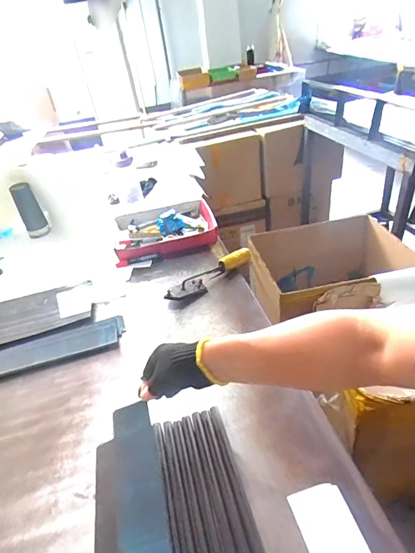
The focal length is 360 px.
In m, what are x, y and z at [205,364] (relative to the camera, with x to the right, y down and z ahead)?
(-0.003, 0.117, 0.472)

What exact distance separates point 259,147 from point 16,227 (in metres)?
1.292

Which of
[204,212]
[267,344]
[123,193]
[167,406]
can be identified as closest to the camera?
[267,344]

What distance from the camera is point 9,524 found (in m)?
0.512

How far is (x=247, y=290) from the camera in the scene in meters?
0.866

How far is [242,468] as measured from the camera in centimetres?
55.2

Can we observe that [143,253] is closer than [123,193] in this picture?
Yes

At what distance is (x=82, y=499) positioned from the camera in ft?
1.738

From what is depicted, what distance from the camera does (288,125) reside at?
6.456 ft

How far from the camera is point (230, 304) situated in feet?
2.778

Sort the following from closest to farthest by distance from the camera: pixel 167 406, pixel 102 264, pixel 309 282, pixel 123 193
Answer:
pixel 167 406 < pixel 102 264 < pixel 123 193 < pixel 309 282

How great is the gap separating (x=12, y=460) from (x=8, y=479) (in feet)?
0.106

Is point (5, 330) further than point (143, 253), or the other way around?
point (143, 253)

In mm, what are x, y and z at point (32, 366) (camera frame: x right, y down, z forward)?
(-374, 192, 758)

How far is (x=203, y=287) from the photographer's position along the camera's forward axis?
2.938 feet

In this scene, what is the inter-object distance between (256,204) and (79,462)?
5.689 ft

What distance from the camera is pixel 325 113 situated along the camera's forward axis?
1.799 meters

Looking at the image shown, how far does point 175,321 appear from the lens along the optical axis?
2.765 ft

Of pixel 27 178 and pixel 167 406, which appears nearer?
pixel 167 406

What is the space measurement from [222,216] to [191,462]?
5.669 feet

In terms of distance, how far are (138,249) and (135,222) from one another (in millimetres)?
188

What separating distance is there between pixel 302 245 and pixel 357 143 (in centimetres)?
48.7

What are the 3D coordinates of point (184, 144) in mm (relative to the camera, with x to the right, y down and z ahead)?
(-128, -738, 1982)
